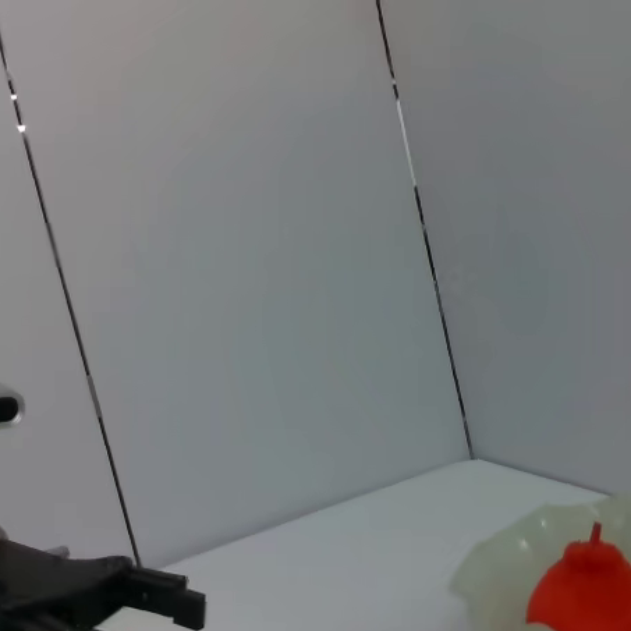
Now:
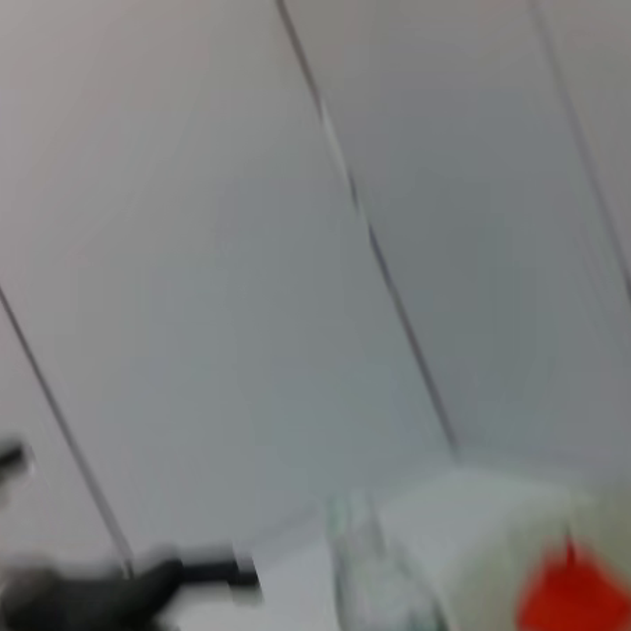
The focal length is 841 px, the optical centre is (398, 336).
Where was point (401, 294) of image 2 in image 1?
[443, 288]
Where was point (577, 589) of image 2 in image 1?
[600, 578]
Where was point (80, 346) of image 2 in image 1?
[115, 281]
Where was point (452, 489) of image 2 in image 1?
[465, 490]
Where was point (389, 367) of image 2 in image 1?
[418, 360]
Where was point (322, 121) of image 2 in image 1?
[392, 103]
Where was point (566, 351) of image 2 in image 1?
[609, 357]
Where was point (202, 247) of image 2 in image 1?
[253, 205]
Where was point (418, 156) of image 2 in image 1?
[486, 143]
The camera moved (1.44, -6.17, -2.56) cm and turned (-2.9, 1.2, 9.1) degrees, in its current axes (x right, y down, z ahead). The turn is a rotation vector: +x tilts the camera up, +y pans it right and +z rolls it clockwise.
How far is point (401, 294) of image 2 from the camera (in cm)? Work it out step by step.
Match in image 1: (443, 288)
Lens distortion: small
Without the rotation = (443, 288) rotated by (2.9, -1.2, -9.1) degrees = (414, 240)
Disparity in y = 240 - 294 = -54 px
Pixels from centre = 240 - 336 = -96 px
Depth = (focal length × move down - pixels from centre × move ahead) / disparity = (841 × (-6.17) - (-96) × (-2.56)) / (-54) = (-5188.97 - 245.76) / (-54) = -5434.73 / (-54) = 100.6 cm
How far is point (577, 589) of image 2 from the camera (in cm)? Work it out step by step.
Match in image 1: (600, 578)
Lens distortion: small
Without the rotation = (600, 578) rotated by (2.9, -1.2, -9.1) degrees = (611, 499)
Disparity in y = 499 - 589 = -90 px
Pixels from centre = 499 - 336 = 163 px
Depth = (focal length × move down - pixels from centre × move ahead) / disparity = (841 × (-6.17) - 163 × (-2.56)) / (-90) = (-5188.97 - (-417.28)) / (-90) = -4771.69 / (-90) = 53.0 cm
